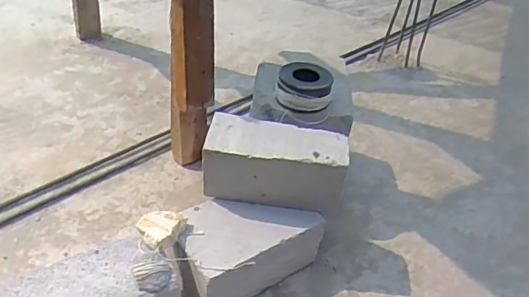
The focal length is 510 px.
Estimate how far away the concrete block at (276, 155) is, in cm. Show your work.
Endpoints: (202, 152), (346, 173)
Real size ≈ 21.4 cm
Apparent size = √((346 - 202)² + (173 - 152)²) = 146 px
Distance = focal length × real size / apparent size = 510 × 21.4 / 146 = 74.8 cm
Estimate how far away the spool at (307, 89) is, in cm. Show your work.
Endpoints: (304, 62), (304, 123)
Real size ≈ 9.6 cm
Apparent size = 123 - 62 = 61 px
Distance = focal length × real size / apparent size = 510 × 9.6 / 61 = 80.3 cm
